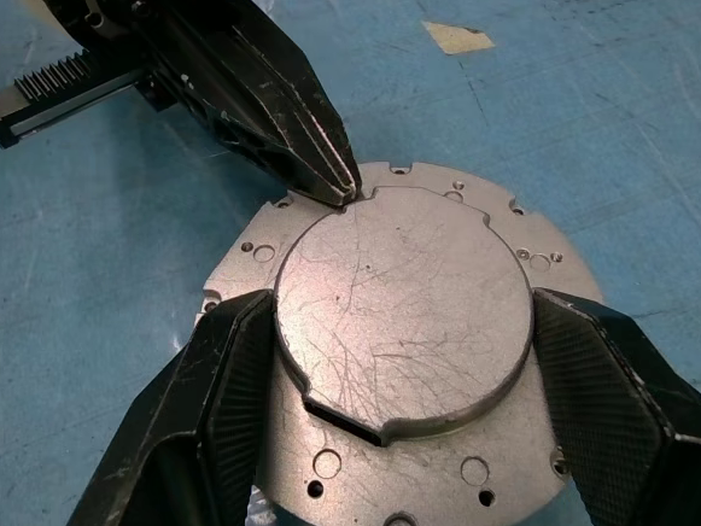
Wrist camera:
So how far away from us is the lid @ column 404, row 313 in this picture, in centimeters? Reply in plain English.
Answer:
From where the picture was taken, the lid @ column 404, row 313 is about 9.5 centimeters away.
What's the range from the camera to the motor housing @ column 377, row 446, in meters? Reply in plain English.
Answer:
The distance between the lens and the motor housing @ column 377, row 446 is 0.085 meters.
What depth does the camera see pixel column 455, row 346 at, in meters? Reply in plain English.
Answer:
The distance between the lens and pixel column 455, row 346 is 0.091 meters.
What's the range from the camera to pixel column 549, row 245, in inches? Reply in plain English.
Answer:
From the viewpoint of this photo, pixel column 549, row 245 is 4.4 inches away.
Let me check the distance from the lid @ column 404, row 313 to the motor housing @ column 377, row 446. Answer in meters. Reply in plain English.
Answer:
The lid @ column 404, row 313 and the motor housing @ column 377, row 446 sit about 0.026 meters from each other.
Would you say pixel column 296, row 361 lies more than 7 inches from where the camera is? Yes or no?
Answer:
no
